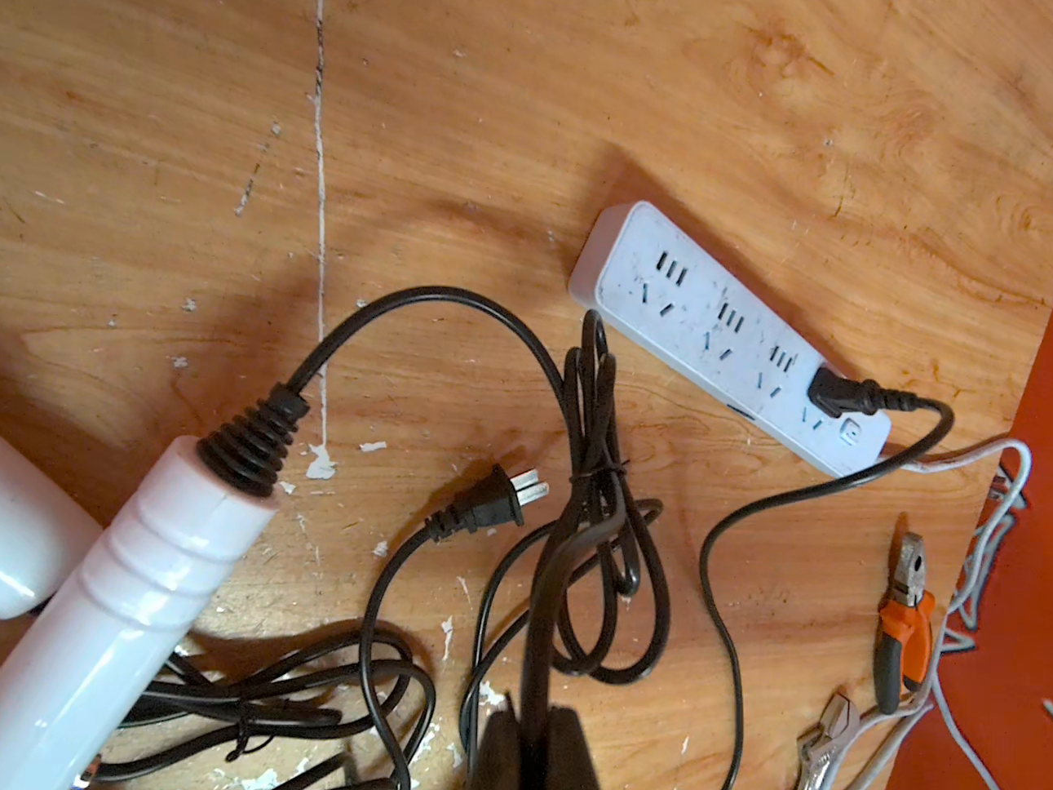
depth of the white power strip at (648, 278) (centimeters)	22.8
the white power strip at (648, 278)_width (centimeters)	4.9
sensor-to-black plug at (839, 394) distance (centimeters)	28.1
